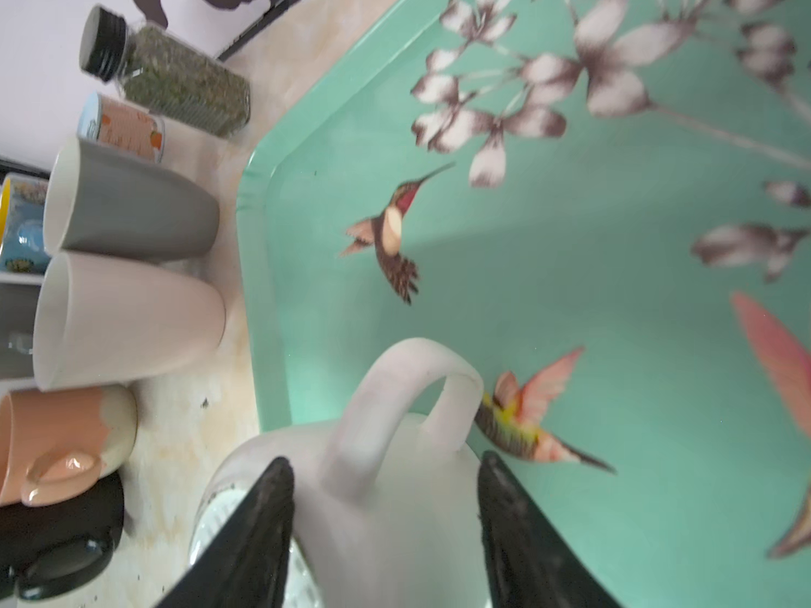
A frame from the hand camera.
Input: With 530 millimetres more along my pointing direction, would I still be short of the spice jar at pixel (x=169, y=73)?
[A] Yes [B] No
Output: B
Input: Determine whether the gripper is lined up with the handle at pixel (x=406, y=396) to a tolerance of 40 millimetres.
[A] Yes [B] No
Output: A
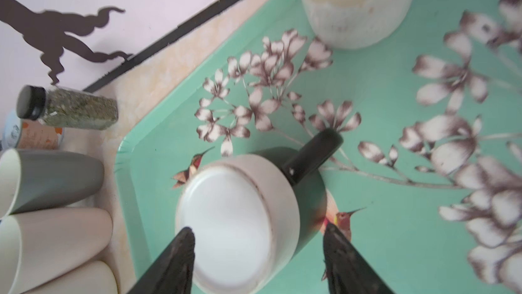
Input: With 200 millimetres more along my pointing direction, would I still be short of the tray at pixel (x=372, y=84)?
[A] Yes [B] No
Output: B
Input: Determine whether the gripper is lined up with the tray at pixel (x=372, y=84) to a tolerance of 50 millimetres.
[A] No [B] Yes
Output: A
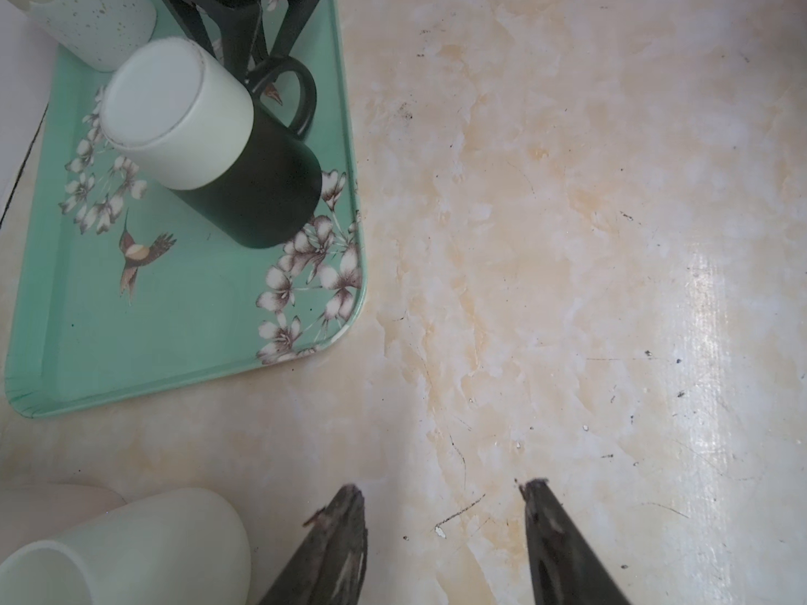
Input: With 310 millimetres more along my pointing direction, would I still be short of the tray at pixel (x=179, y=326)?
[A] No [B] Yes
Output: A
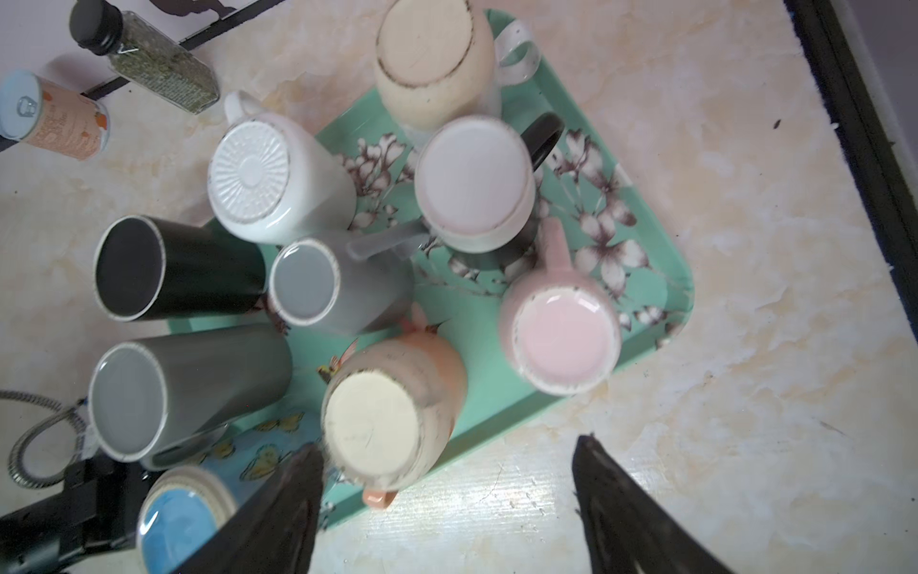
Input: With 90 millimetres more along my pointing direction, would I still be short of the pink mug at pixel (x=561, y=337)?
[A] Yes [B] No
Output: B
